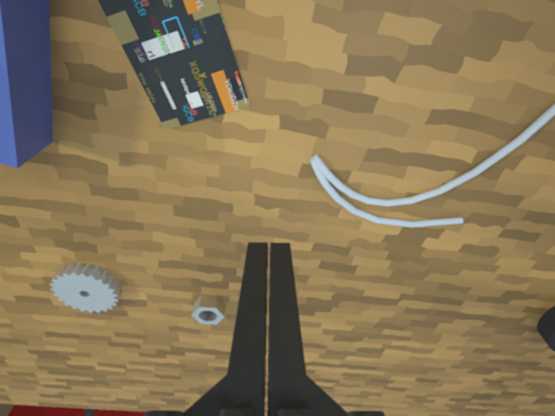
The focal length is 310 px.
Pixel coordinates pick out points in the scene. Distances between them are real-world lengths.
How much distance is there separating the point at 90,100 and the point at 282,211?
13.6cm

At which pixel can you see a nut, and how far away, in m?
[211,305], 0.273 m

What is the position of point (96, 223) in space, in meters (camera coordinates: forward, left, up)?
(0.230, 0.135, -0.011)

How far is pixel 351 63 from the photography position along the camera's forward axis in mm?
165

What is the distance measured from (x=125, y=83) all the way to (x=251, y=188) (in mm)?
96

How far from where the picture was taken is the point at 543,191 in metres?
0.216

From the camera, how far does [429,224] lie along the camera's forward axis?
8.94 inches

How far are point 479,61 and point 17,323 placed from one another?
43.7cm

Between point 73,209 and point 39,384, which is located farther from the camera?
point 39,384

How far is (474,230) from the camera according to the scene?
238mm

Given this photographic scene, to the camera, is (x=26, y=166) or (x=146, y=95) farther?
(x=26, y=166)

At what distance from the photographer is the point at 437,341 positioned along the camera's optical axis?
13.14 inches

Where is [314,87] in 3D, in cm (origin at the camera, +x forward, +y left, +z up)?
(17.2, -2.1, 6.7)

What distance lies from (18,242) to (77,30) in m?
0.176

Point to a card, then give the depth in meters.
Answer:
[179, 57], 0.161 meters

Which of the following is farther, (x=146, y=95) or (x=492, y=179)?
(x=492, y=179)

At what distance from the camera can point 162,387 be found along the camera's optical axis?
396 mm

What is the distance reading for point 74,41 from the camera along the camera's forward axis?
0.157 metres

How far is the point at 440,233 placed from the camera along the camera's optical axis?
23.9cm

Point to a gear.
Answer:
[86, 288]
